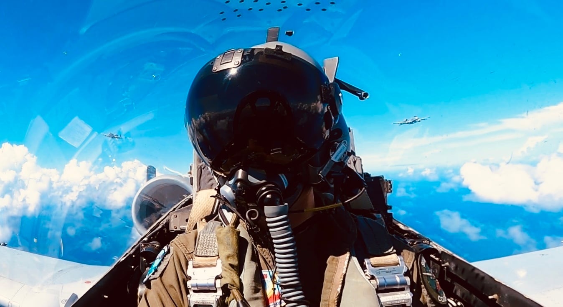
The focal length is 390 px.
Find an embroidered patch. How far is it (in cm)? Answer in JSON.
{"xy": [432, 282], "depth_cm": 70.2}
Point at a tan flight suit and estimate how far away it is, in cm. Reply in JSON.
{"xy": [314, 266], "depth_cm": 71.3}
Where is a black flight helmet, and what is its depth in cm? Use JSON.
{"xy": [260, 108], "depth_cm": 65.4}
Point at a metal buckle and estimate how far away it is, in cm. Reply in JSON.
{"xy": [391, 283], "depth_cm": 64.4}
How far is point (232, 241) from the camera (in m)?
0.67
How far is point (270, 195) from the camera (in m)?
0.63
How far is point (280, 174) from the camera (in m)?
0.67
